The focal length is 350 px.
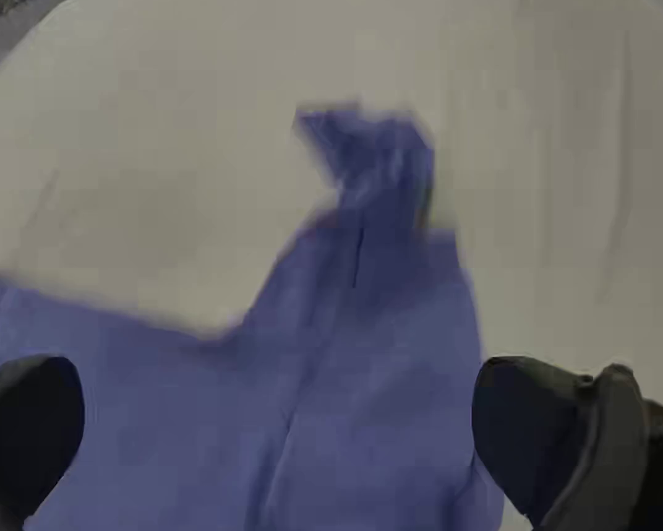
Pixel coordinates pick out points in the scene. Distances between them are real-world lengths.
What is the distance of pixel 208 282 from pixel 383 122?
0.763ft

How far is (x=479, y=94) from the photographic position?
35.1cm

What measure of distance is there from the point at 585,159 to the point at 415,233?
209 mm

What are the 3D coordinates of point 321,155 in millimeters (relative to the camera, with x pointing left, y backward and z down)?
(8, -342, -110)

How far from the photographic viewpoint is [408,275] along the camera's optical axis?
0.283m

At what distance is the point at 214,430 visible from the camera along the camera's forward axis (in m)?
0.249

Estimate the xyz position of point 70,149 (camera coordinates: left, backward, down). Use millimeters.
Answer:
(394, -409, -160)

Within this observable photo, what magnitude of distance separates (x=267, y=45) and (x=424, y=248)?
15.07 inches

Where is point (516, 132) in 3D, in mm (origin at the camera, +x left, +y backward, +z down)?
(-201, -325, -128)

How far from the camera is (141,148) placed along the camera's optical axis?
38.4 centimetres

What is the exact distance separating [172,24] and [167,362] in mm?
638

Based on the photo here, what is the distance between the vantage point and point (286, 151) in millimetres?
351

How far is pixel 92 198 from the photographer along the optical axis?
1.181 ft

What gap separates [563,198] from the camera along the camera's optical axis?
28.9 cm

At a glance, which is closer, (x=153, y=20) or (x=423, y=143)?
(x=423, y=143)

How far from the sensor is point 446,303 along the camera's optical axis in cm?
27.1

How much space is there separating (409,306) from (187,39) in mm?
568

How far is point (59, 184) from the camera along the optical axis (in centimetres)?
38.1

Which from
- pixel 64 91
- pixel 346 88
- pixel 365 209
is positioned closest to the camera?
pixel 365 209

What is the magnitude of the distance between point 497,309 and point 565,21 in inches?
19.25

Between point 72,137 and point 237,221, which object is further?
point 72,137

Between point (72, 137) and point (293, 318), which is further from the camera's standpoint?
point (72, 137)

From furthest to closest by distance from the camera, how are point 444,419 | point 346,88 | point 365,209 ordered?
point 346,88 > point 365,209 > point 444,419
